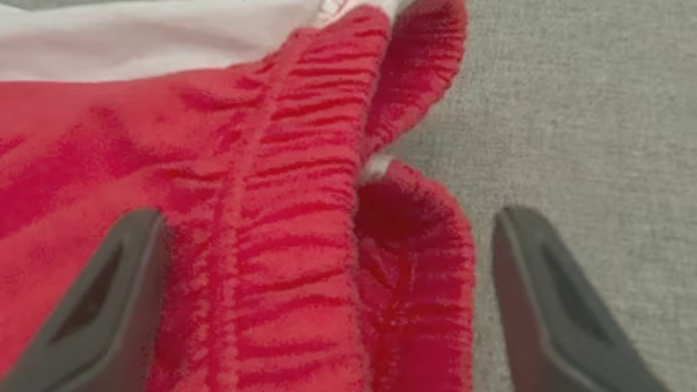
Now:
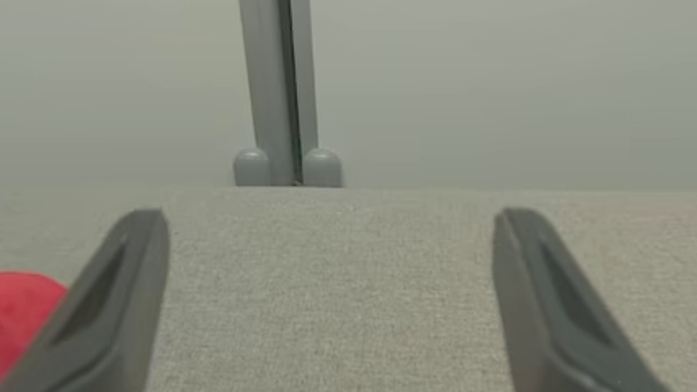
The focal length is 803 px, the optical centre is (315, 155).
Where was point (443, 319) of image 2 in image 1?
out of view
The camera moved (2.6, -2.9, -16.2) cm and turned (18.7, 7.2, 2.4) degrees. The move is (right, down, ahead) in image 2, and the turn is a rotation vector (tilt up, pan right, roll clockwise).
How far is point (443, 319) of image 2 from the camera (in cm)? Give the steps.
Match in image 1: out of view, so can't triangulate
Depth: about 35.6 cm
